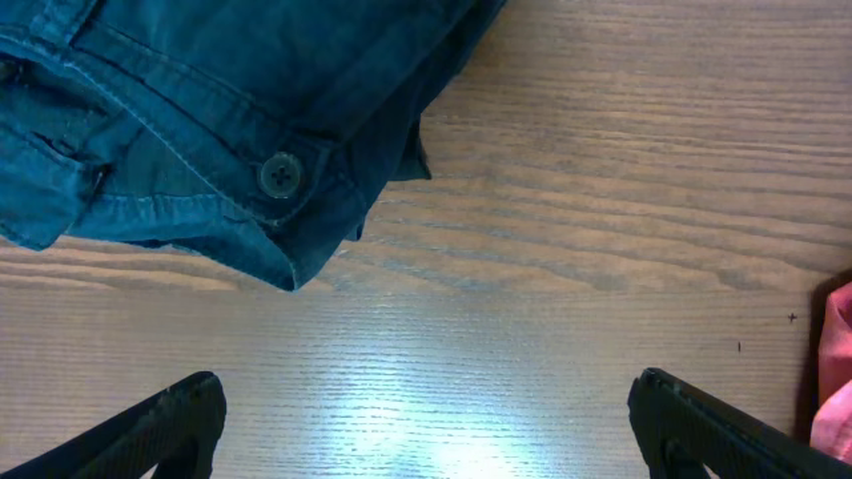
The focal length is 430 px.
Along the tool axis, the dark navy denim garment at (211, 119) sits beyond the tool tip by 3.3 in.
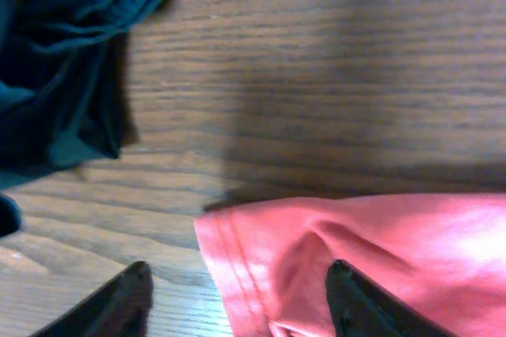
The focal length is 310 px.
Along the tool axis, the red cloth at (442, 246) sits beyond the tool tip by 1.0 in.
